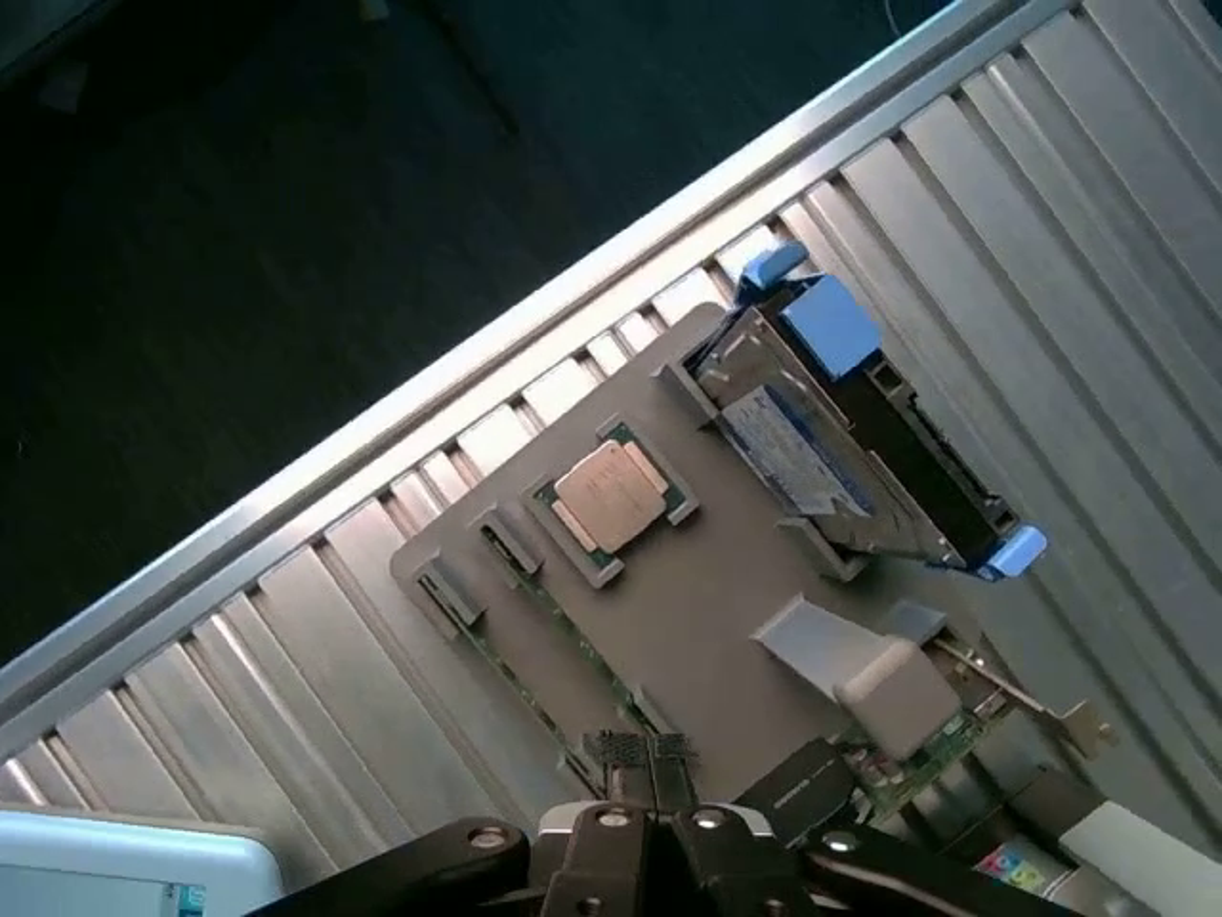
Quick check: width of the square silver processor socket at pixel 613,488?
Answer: Roughly 46 mm.
